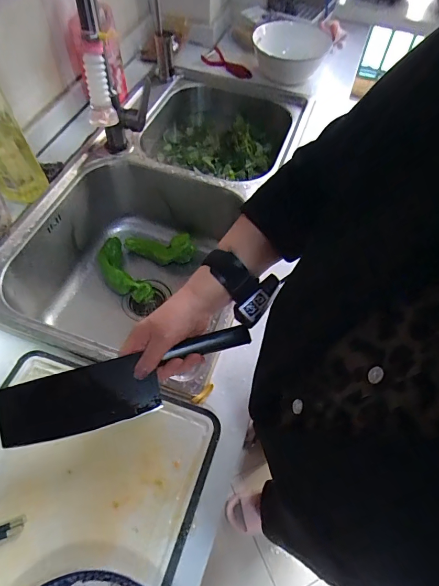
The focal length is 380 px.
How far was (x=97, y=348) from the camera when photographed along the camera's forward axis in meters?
0.58

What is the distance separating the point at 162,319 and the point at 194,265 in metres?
0.47

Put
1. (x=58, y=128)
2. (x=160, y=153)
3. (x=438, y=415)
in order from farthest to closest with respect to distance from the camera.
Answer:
(x=160, y=153), (x=58, y=128), (x=438, y=415)

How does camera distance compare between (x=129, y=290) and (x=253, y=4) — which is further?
(x=253, y=4)

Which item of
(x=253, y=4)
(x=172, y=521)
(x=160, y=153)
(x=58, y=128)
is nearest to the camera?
(x=172, y=521)

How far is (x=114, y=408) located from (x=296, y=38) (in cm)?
104.0

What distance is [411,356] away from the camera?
0.23 m

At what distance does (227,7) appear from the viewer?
1066 mm

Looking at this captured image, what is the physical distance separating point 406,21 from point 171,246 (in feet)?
3.70

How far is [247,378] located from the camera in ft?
1.83

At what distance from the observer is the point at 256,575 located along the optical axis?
1.10m

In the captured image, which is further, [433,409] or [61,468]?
[61,468]

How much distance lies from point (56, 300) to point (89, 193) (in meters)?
0.24

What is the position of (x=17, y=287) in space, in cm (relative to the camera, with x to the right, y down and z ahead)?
(-36.5, -1.0, 69.1)

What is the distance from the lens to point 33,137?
78.2cm

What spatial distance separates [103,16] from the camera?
79.8 centimetres

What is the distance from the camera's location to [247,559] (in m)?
1.12

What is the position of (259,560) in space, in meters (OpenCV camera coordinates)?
(0.116, 0.786, 1.124)

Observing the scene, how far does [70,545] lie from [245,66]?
108.8 cm

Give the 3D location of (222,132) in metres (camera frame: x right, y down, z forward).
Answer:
(0.007, -0.413, 0.987)

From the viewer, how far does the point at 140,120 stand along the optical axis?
77.9 cm

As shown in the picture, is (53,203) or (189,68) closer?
(53,203)

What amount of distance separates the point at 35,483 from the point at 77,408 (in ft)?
0.35
